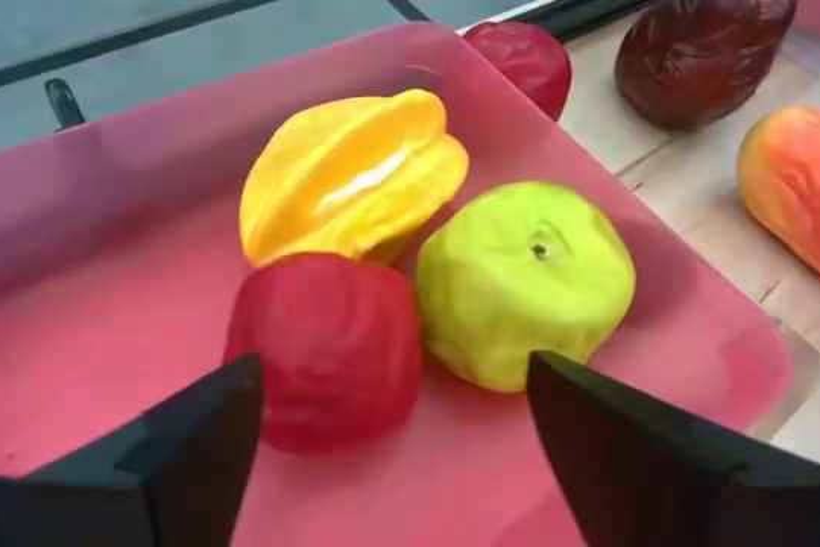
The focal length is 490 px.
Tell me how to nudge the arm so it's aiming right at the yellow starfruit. left by 1.5 centimeters, up by 3.2 centimeters
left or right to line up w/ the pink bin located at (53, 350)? left
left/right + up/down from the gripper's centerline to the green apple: right by 3.9 centimeters, up by 0.5 centimeters
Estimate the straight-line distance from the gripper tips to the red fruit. 2.7 centimeters
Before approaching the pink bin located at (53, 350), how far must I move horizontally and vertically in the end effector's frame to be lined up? left by 12.7 centimeters, down by 3.4 centimeters
